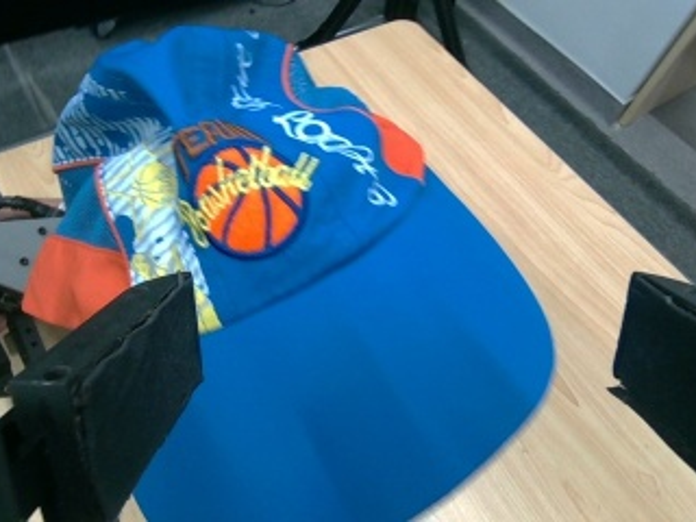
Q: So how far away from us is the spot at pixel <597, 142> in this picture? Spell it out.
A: one thousand three hundred eighty-seven millimetres
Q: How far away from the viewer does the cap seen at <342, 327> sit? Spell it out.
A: one hundred thirty-eight millimetres
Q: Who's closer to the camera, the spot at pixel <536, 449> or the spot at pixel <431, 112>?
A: the spot at pixel <536, 449>
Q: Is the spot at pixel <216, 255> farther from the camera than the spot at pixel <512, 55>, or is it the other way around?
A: the spot at pixel <512, 55>
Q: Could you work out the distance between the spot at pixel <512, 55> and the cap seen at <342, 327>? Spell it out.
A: one thousand six hundred fifty-eight millimetres
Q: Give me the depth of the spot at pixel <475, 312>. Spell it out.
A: one hundred forty-five millimetres
